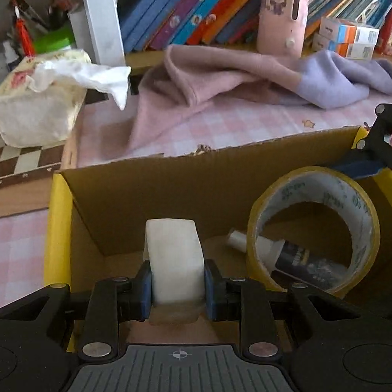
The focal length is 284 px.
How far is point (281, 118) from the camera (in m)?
0.389
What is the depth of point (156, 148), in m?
0.356
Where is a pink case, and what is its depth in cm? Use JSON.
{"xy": [283, 12], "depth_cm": 36.8}
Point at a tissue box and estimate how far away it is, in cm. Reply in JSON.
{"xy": [40, 103], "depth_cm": 25.3}
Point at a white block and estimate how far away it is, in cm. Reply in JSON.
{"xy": [175, 263], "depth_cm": 13.2}
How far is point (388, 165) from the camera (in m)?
0.122
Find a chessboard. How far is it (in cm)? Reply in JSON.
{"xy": [17, 160], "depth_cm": 29.0}
